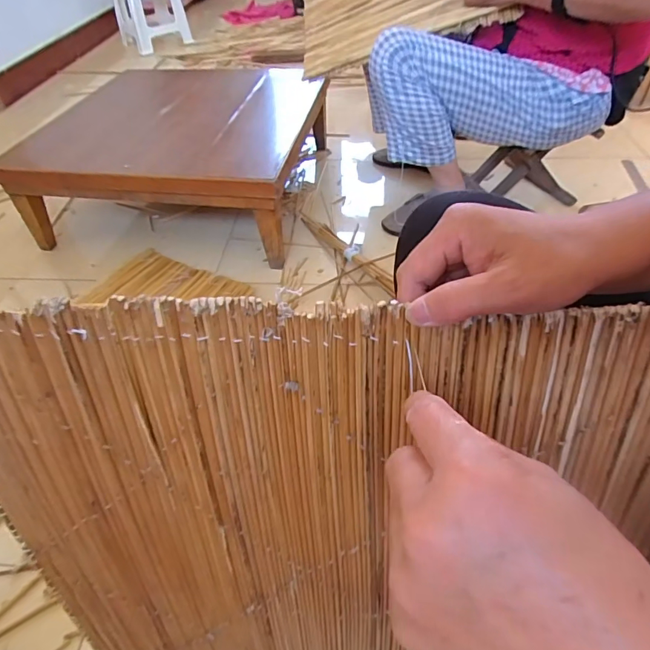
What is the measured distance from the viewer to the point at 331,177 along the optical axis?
4.294 ft

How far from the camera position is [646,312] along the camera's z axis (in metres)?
0.248

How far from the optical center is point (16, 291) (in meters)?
1.004

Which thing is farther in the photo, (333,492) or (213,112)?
(213,112)

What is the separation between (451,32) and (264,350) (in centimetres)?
94.1

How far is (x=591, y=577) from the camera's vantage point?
0.146 metres

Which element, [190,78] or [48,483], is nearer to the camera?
[48,483]

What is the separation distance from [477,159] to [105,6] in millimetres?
2096

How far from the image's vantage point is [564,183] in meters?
1.389

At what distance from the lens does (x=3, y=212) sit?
46.55 inches

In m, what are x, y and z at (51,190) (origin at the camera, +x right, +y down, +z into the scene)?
(-0.586, -0.290, 0.939)

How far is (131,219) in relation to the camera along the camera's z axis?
1.178m

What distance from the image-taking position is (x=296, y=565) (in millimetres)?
392

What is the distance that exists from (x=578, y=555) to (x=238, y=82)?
136.1 centimetres

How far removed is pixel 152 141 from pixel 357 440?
2.973 feet

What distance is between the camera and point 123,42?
2.089m

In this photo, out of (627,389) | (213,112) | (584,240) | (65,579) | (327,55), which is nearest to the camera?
(584,240)

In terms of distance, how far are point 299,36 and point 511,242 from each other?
2307 mm

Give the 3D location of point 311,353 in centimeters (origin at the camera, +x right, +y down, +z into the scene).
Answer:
(-0.8, 1.5, 26.6)

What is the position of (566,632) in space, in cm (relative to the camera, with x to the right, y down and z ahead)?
(7.2, 9.2, 14.4)

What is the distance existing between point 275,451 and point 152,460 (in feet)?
0.291

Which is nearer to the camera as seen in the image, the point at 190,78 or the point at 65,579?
the point at 65,579

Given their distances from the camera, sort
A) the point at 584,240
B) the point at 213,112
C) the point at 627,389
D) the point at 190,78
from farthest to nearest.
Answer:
the point at 190,78 → the point at 213,112 → the point at 627,389 → the point at 584,240
